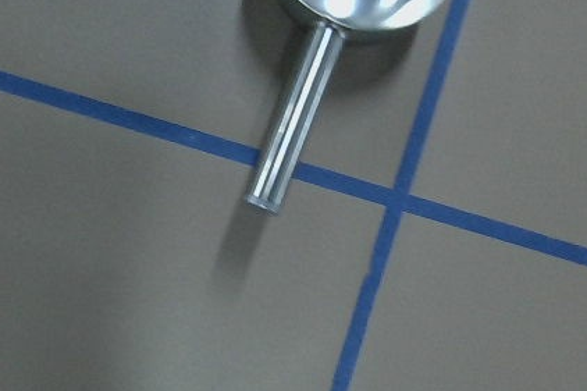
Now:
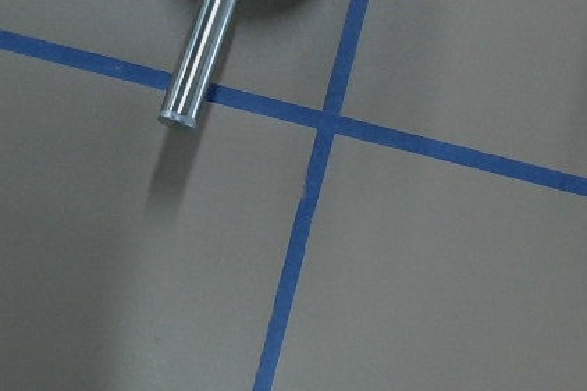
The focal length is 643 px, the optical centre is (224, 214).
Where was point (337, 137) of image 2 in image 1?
[404, 214]
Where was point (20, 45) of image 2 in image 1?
[96, 110]
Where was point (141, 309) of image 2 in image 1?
[203, 378]
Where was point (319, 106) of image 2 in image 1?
[388, 184]
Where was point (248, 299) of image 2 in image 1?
[309, 373]
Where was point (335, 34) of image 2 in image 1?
[409, 113]
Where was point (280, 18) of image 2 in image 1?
[355, 96]
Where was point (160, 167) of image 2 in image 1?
[229, 238]
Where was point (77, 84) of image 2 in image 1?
[151, 152]
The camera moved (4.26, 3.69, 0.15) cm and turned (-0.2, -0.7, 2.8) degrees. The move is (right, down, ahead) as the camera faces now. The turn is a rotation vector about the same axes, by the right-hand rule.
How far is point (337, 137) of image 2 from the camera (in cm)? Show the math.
Match in image 1: (404, 214)
Lens distortion: small
Without the rotation = (404, 214) rotated by (0.2, 0.7, -2.8) degrees = (412, 203)
Parallax in x = 412 - 337 = 75 px
Pixels from centre = 412 - 224 = 188 px
Depth = (focal length * move right - pixels from centre * move ahead) / parallax = (643 * 4.26 - 188 * 0.15) / 75 = (2739.18 - 28.2) / 75 = 2710.98 / 75 = 36.1 cm
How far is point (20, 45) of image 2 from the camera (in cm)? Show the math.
Match in image 1: (96, 110)
Lens distortion: small
Without the rotation = (96, 110) rotated by (0.2, 0.7, -2.8) degrees = (99, 114)
Parallax in x = 99 - 20 = 79 px
Pixels from centre = 99 - 224 = -125 px
Depth = (focal length * move right - pixels from centre * move ahead) / parallax = (643 * 4.26 - (-125) * 0.15) / 79 = (2739.18 - (-18.75)) / 79 = 2757.93 / 79 = 34.9 cm
